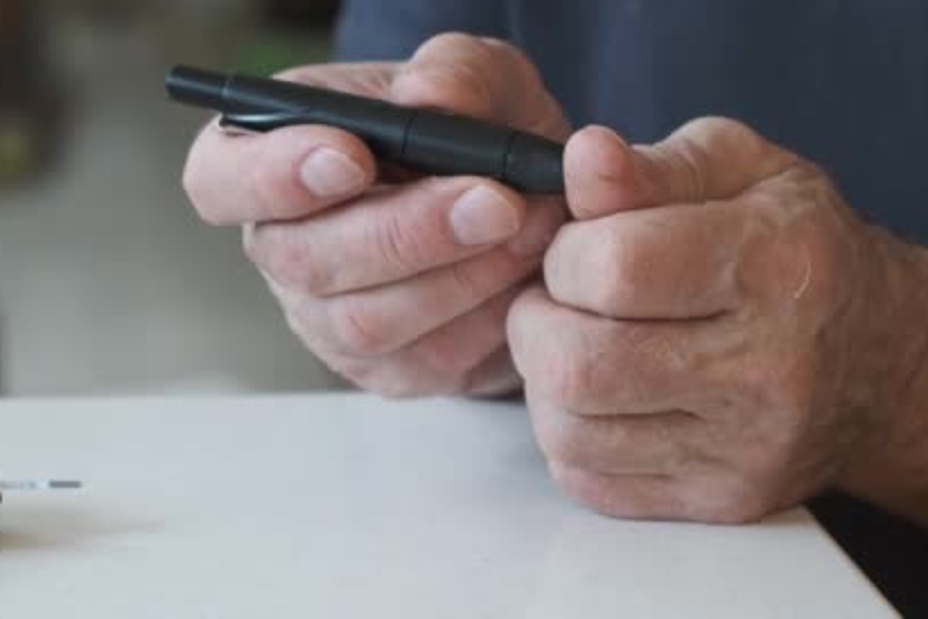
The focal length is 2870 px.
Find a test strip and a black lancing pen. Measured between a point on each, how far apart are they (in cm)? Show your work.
Test strip: at (37, 484), depth ≈ 71.4 cm
Black lancing pen: at (382, 129), depth ≈ 72.4 cm
Difference in the image plane ≈ 12.3 cm
Depth difference = 72.4 - 71.4 = 1.0 cm
Total distance = sqrt(difference in the image plane^2 + depth difference^2) = sqrt(12.3^2 + 1.0^2) = 12.3 cm
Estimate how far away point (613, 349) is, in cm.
70.1
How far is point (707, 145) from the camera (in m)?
0.73
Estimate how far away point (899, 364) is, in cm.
76.8
